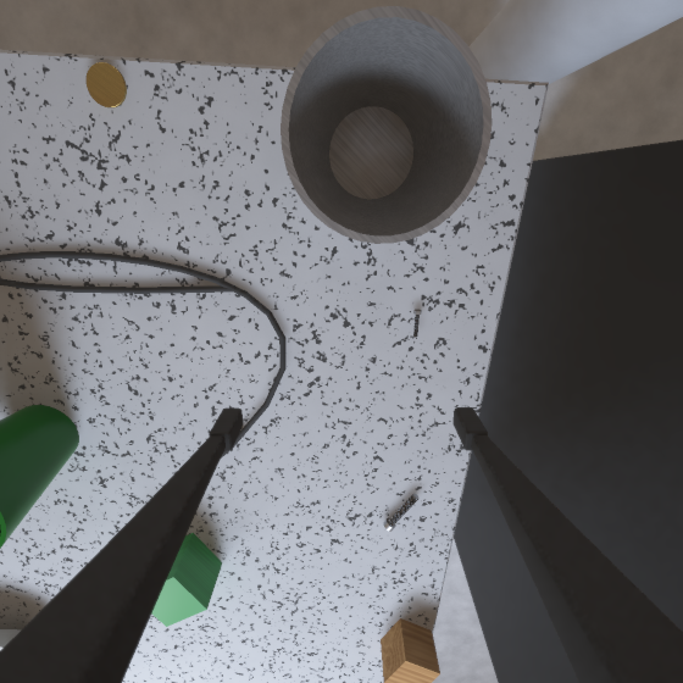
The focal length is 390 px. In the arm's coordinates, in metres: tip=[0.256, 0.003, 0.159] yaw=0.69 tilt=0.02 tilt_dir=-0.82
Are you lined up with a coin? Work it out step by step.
Coin: at (106, 84)
Going straight down, the gripper lands at: (346, 312)
Gap right in the image ≈ -0.130 m
Gap up in the image ≈ 0.131 m
Image right, in the arm's axes = (cos(yaw), sin(yaw)) = (cos(0.69), sin(0.69)) = (0.771, 0.637)
Image up, in the arm's axes = (-sin(yaw), cos(yaw)) = (-0.637, 0.771)
Move = gap right * image right + gap up * image up = -0.130 * (0.771, 0.637) + 0.131 * (-0.637, 0.771) = (-0.184, 0.018) m
Target = tip + move = (0.256, 0.003) + (-0.184, 0.018) = (0.072, 0.021) m
Length of the move = sqrt((-0.184)^2 + 0.018^2) = 0.185 m
Lined up (within 0.02 m)? 0.185 >= 0.02, so no
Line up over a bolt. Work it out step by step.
Bolt: at (416, 321)
Going straight down, the gripper lands at: (346, 312)
Gap right in the image ≈ 0.046 m
Gap up in the image ≈ -0.006 m
Image right, in the arm's axes = (cos(yaw), sin(yaw)) = (cos(0.69), sin(0.69)) = (0.771, 0.637)
Image up, in the arm's axes = (-sin(yaw), cos(yaw)) = (-0.637, 0.771)
Move = gap right * image right + gap up * image up = 0.046 * (0.771, 0.637) + (-0.006) * (-0.637, 0.771) = (0.039, 0.025) m
Target = tip + move = (0.256, 0.003) + (0.039, 0.025) = (0.295, 0.028) m
Length of the move = sqrt(0.039^2 + 0.025^2) = 0.046 m
Lined up before the move (within 0.02 m)? 0.046 >= 0.02, so no
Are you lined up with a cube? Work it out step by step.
Cube: at (188, 582)
Going straight down, the gripper lands at: (346, 312)
Gap right in the image ≈ -0.125 m
Gap up in the image ≈ -0.208 m
Image right, in the arm's axes = (cos(yaw), sin(yaw)) = (cos(0.69), sin(0.69)) = (0.771, 0.637)
Image up, in the arm's axes = (-sin(yaw), cos(yaw)) = (-0.637, 0.771)
Move = gap right * image right + gap up * image up = -0.125 * (0.771, 0.637) + (-0.208) * (-0.637, 0.771) = (0.036, -0.240) m
Target = tip + move = (0.256, 0.003) + (0.036, -0.240) = (0.292, -0.237) m
Length of the move = sqrt(0.036^2 + (-0.240)^2) = 0.243 m
Lined up (within 0.02 m)? 0.243 >= 0.02, so no
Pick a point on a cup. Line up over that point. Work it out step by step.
Cup: at (386, 125)
Going straight down, the gripper lands at: (346, 312)
Gap right in the image ≈ 0.023 m
Gap up in the image ≈ 0.109 m
Image right, in the arm's axes = (cos(yaw), sin(yaw)) = (cos(0.69), sin(0.69)) = (0.771, 0.637)
Image up, in the arm's axes = (-sin(yaw), cos(yaw)) = (-0.637, 0.771)
Move = gap right * image right + gap up * image up = 0.023 * (0.771, 0.637) + 0.109 * (-0.637, 0.771) = (-0.052, 0.099) m
Target = tip + move = (0.256, 0.003) + (-0.052, 0.099) = (0.204, 0.102) m
Length of the move = sqrt((-0.052)^2 + 0.099^2) = 0.112 m
Lined up before the move (within 0.02 m)? 0.112 >= 0.02, so no
